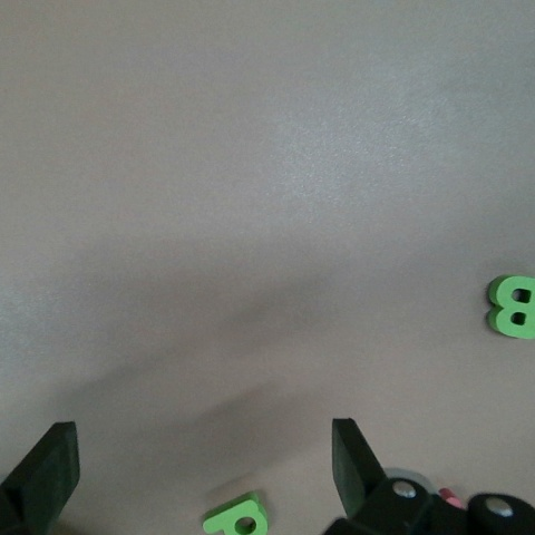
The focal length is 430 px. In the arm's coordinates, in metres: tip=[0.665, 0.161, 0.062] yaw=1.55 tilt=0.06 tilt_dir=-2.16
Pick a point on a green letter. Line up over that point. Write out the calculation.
Green letter: pixel (517, 295)
Where the gripper would land: (219, 371)
Offset right in the picture ≈ 0.155 m
Offset up in the picture ≈ 0.040 m
Picture right, in the arm's axes = (cos(yaw), sin(yaw)) = (cos(1.55), sin(1.55)) = (0.021, 1.000)
Picture up, in the arm's axes = (-sin(yaw), cos(yaw)) = (-1.000, 0.021)
Move = offset right * picture right + offset up * picture up = 0.155 * (0.021, 1.000) + 0.040 * (-1.000, 0.021) = (-0.037, 0.156) m
Goal = tip + move = (0.665, 0.161) + (-0.037, 0.156) = (0.628, 0.317) m
Distance to move = sqrt((-0.037)^2 + 0.156^2) = 0.160 m
Lined up before moving (within 0.02 m)? 0.160 >= 0.02, so no
